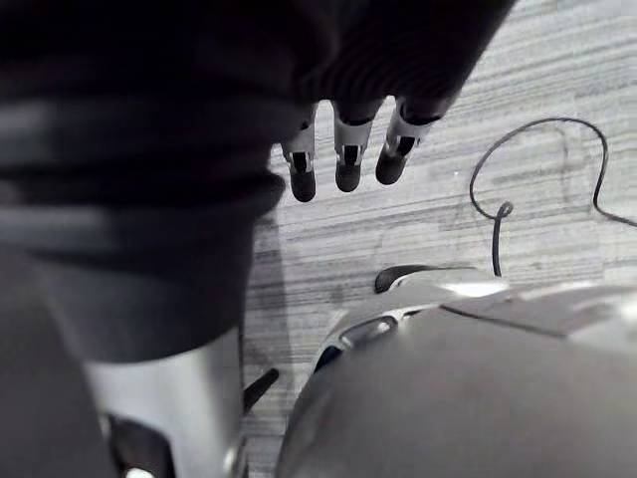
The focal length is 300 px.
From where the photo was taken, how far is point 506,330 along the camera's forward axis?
10.8cm

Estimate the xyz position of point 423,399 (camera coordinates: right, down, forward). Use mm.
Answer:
(32, 42, 84)

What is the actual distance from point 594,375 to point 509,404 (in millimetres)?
26

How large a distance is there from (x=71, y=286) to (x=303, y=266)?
0.59 m

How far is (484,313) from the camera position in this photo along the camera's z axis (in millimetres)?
132

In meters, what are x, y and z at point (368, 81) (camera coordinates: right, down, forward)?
(0.013, -0.039, 0.069)

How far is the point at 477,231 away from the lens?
0.56 m

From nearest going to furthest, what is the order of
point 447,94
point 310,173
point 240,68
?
point 240,68
point 447,94
point 310,173

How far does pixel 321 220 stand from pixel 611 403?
57.8 cm

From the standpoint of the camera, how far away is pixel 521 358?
89 millimetres

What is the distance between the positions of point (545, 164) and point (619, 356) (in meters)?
0.59

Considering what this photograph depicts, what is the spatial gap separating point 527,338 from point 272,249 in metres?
0.58

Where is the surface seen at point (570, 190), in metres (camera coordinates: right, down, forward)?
(0.459, -0.104, 0.524)

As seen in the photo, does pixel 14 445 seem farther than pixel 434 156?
No

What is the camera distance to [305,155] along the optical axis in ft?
0.48

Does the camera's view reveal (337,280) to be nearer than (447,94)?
No

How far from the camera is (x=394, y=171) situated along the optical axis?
17.3 centimetres

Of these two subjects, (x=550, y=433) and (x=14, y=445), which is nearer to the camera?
(x=550, y=433)

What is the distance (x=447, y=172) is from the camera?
0.57 m

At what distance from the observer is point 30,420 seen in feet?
0.62

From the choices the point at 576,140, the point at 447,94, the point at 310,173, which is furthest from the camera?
the point at 576,140

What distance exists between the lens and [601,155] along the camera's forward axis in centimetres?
50.7

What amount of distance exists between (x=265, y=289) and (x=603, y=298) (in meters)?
0.55
